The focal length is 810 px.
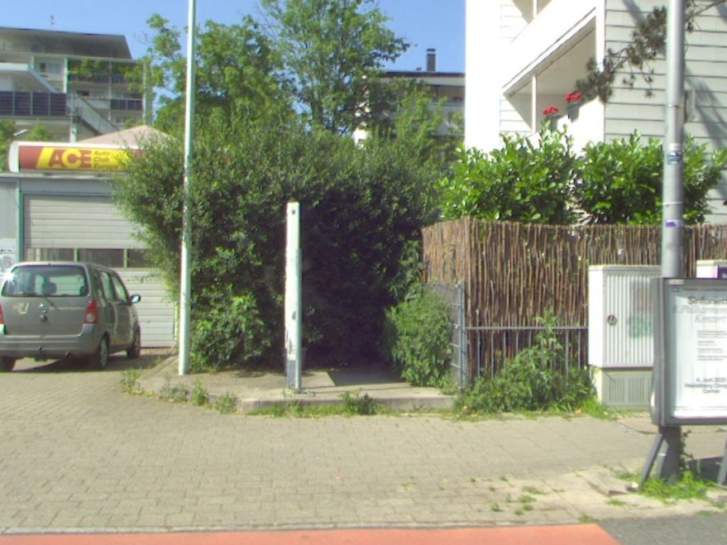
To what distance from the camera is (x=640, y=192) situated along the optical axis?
28.6ft

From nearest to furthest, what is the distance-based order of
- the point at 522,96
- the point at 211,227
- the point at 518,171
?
1. the point at 518,171
2. the point at 211,227
3. the point at 522,96

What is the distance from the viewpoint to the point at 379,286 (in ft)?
33.8

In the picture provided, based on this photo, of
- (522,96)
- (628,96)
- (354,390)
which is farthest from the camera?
(522,96)

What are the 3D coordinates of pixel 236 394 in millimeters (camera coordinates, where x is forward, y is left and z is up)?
(8153, 1259, -1163)

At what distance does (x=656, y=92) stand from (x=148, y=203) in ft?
30.4

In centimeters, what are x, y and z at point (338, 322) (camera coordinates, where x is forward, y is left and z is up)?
(1028, 30, -61)

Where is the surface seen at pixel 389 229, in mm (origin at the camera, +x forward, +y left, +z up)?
(10545, -350, 534)

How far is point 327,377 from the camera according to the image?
31.2ft

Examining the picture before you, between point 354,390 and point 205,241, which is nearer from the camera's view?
point 354,390

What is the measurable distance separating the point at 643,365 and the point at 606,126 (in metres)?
7.40

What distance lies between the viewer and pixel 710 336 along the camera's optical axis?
5238mm

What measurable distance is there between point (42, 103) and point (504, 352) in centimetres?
3911

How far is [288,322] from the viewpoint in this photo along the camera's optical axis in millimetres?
9943

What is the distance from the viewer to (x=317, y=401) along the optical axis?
7904 millimetres

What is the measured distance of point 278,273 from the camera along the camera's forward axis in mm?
10491

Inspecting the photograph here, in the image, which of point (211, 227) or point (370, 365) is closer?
point (211, 227)

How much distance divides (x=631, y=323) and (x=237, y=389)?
4.06 metres

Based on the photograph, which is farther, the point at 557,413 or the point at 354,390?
the point at 354,390

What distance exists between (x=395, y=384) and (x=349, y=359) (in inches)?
69.6

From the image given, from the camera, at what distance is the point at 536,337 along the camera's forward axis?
8.30 meters

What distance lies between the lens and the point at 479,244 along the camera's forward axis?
812 centimetres

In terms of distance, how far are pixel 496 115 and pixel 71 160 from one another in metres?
10.9
